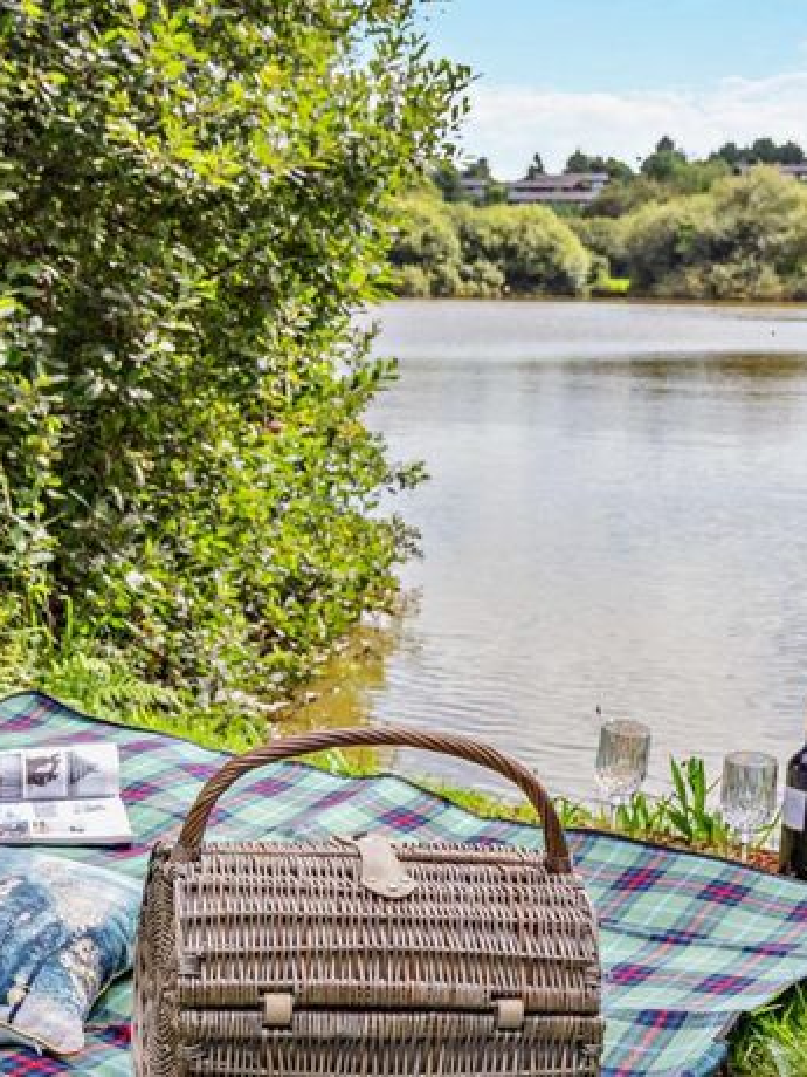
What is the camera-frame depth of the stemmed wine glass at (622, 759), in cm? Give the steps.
Edge pixels: (624, 717), (610, 813)
Actual size across the line of sight ≈ 18.3 cm
Size in the image = sqrt((624 - 610)^2 + (813 - 717)^2) = 97 px
Focal length ≈ 1580 px
Distance from the camera = focal length * actual size / size in the image = 1580 * 18.3 / 97 = 298.1 cm
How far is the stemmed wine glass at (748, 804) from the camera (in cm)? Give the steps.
Edge pixels: (750, 750), (744, 859)
Actual size across the line of sight ≈ 20.1 cm
Size in the image = sqrt((750 - 744)^2 + (859 - 750)^2) = 109 px
Distance from the camera = focal length * actual size / size in the image = 1580 * 20.1 / 109 = 291.4 cm
